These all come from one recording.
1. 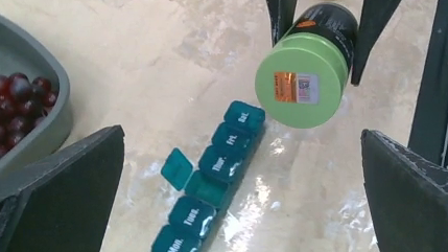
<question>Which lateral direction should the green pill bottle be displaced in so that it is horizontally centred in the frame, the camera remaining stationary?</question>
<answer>left</answer>
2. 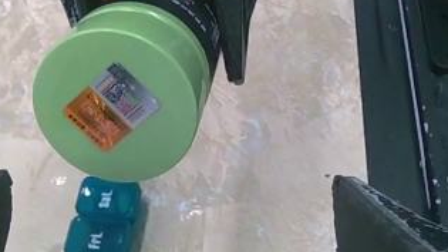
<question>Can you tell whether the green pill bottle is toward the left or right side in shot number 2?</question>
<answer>left</answer>
